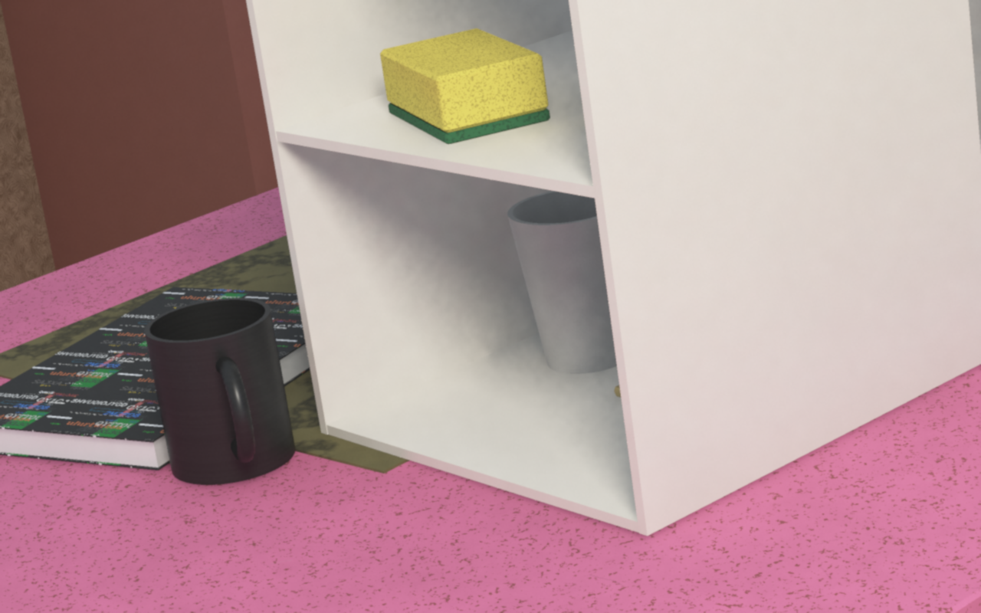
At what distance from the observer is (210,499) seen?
1382 mm

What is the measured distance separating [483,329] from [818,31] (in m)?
0.33

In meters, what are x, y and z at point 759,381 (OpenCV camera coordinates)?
(0.137, 0.039, 1.290)

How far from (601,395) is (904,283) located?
7.35 inches

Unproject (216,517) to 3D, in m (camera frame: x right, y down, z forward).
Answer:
(-0.147, 0.113, 1.357)

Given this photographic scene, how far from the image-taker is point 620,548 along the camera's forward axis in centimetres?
124.7

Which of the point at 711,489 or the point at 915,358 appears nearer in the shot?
the point at 711,489

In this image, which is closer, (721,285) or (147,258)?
(721,285)

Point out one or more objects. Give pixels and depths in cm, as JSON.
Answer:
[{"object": "sponge", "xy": [465, 85], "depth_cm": 130.4}]

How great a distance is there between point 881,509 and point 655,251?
17.1 cm

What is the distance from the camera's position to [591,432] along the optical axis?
137.7 cm

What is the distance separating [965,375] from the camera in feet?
4.59

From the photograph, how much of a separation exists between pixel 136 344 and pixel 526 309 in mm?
252

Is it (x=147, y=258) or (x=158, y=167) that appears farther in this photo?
(x=158, y=167)

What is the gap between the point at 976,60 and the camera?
12.632ft

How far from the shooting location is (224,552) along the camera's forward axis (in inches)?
51.60

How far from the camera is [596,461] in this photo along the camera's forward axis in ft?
4.39

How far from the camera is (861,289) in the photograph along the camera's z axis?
1.33 metres
